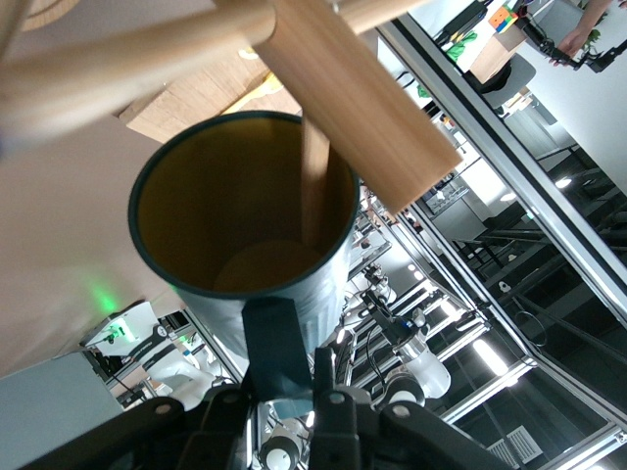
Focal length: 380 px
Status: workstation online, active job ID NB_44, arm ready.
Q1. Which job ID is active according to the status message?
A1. NB_44

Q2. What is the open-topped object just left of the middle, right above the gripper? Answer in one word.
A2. Cup

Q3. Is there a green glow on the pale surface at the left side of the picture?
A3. Yes, a green glow shows on the pale surface at the left.

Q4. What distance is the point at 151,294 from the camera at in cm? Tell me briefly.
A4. About 121.3cm.

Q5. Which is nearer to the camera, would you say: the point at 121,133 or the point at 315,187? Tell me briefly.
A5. The point at 315,187, I think.

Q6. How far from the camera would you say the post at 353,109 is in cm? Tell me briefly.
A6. 9.9cm or so.

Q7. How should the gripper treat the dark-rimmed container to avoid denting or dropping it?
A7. Hold it firmly but gently.

